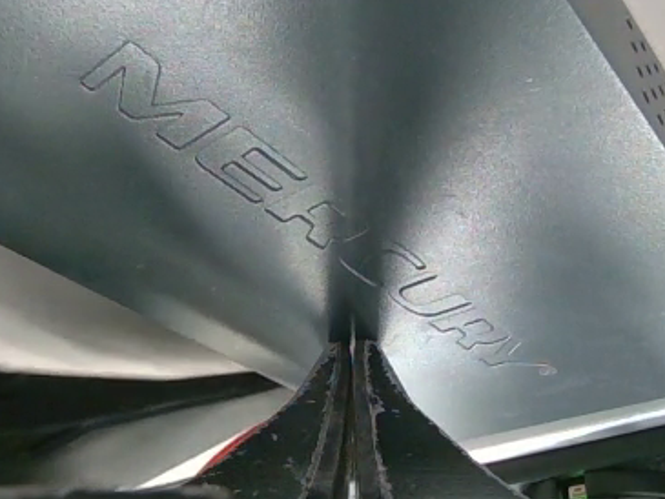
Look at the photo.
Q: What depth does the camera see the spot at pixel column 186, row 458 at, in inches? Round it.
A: 8
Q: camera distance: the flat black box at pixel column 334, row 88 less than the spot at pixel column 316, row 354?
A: Yep.
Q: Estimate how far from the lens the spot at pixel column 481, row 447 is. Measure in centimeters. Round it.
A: 26
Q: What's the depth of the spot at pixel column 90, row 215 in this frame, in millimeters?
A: 117
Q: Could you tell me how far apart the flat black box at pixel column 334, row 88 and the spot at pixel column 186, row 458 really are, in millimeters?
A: 149
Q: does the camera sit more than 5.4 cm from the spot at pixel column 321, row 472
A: Yep.
